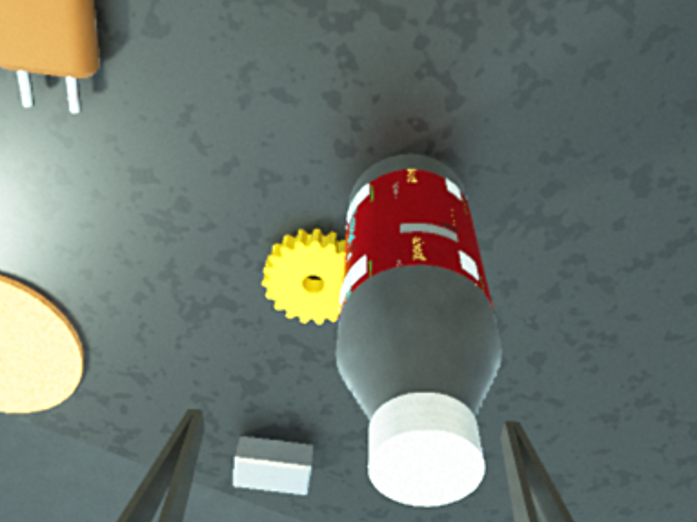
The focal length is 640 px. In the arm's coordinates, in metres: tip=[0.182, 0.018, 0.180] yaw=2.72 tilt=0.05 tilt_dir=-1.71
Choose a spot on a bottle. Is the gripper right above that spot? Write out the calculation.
Bottle: pixel (417, 328)
Where the gripper would land: (367, 128)
Offset right in the image: about 0.017 m
Offset up in the image: about -0.016 m
Image right, in the arm's axes = (cos(yaw), sin(yaw)) = (cos(2.72), sin(2.72)) = (-0.912, 0.409)
Image up, in the arm's axes = (-sin(yaw), cos(yaw)) = (-0.409, -0.912)
Move = offset right * image right + offset up * image up = 0.017 * (-0.912, 0.409) + (-0.016) * (-0.409, -0.912) = (-0.009, 0.022) m
Target = tip + move = (0.182, 0.018) + (-0.009, 0.022) = (0.173, 0.040) m
Length of the move = sqrt((-0.009)^2 + 0.022^2) = 0.024 m
Lined up (within 0.02 m)? 0.024 >= 0.02, so no
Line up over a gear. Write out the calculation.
Gear: pixel (295, 281)
Where the gripper would land: (367, 128)
Offset right in the image: about -0.031 m
Offset up in the image: about -0.073 m
Image right, in the arm's axes = (cos(yaw), sin(yaw)) = (cos(2.72), sin(2.72)) = (-0.912, 0.409)
Image up, in the arm's axes = (-sin(yaw), cos(yaw)) = (-0.409, -0.912)
Move = offset right * image right + offset up * image up = -0.031 * (-0.912, 0.409) + (-0.073) * (-0.409, -0.912) = (0.058, 0.054) m
Target = tip + move = (0.182, 0.018) + (0.058, 0.054) = (0.240, 0.072) m
Length of the move = sqrt(0.058^2 + 0.054^2) = 0.079 m
Lined up to begin with (within 0.02 m)? 0.079 >= 0.02, so no
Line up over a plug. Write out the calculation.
Plug: pixel (39, 17)
Where the gripper would land: (367, 128)
Offset right in the image: about -0.121 m
Offset up in the image: about 0.044 m
Image right, in the arm's axes = (cos(yaw), sin(yaw)) = (cos(2.72), sin(2.72)) = (-0.912, 0.409)
Image up, in the arm's axes = (-sin(yaw), cos(yaw)) = (-0.409, -0.912)
Move = offset right * image right + offset up * image up = -0.121 * (-0.912, 0.409) + 0.044 * (-0.409, -0.912) = (0.092, -0.090) m
Target = tip + move = (0.182, 0.018) + (0.092, -0.090) = (0.274, -0.072) m
Length of the move = sqrt(0.092^2 + (-0.090)^2) = 0.129 m
Lined up to begin with (within 0.02 m)? 0.129 >= 0.02, so no
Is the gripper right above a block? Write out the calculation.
Block: pixel (273, 464)
Where the gripper would land: (367, 128)
Offset right in the image: about -0.046 m
Offset up in the image: about -0.196 m
Image right, in the arm's axes = (cos(yaw), sin(yaw)) = (cos(2.72), sin(2.72)) = (-0.912, 0.409)
Image up, in the arm's axes = (-sin(yaw), cos(yaw)) = (-0.409, -0.912)
Move = offset right * image right + offset up * image up = -0.046 * (-0.912, 0.409) + (-0.196) * (-0.409, -0.912) = (0.122, 0.160) m
Target = tip + move = (0.182, 0.018) + (0.122, 0.160) = (0.304, 0.178) m
Length of the move = sqrt(0.122^2 + 0.160^2) = 0.201 m
Lined up (within 0.02 m)? 0.201 >= 0.02, so no
